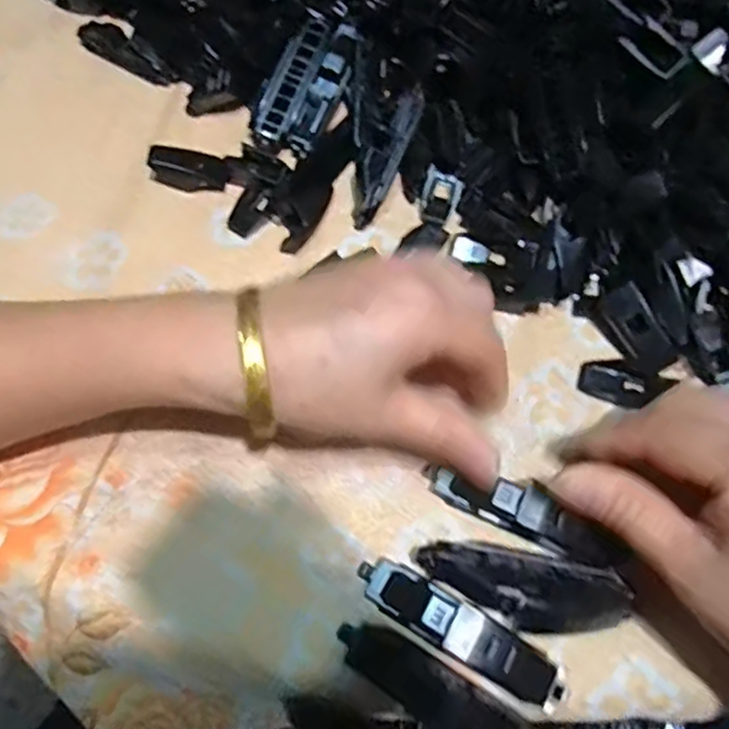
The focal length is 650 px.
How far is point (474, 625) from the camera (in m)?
0.244
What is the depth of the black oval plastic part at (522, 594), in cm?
24.8
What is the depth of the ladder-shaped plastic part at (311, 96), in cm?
36.3
